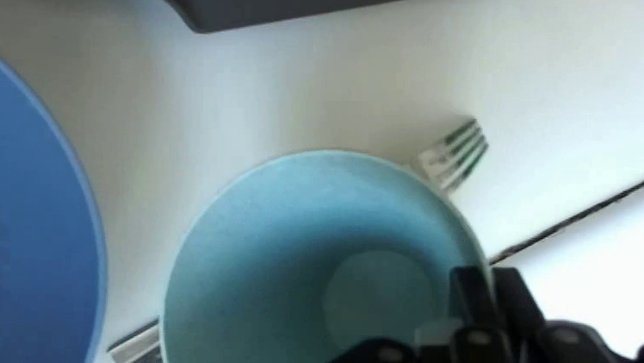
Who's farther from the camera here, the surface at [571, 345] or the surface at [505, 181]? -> The surface at [505, 181].
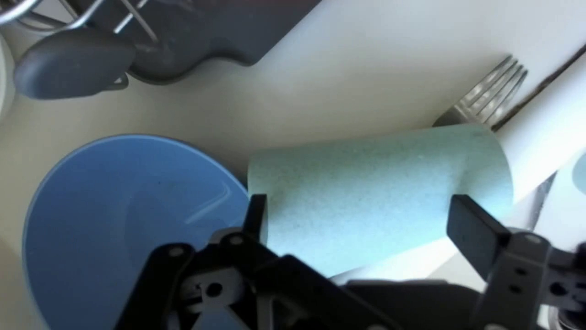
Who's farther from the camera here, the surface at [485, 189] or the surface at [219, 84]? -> The surface at [219, 84].
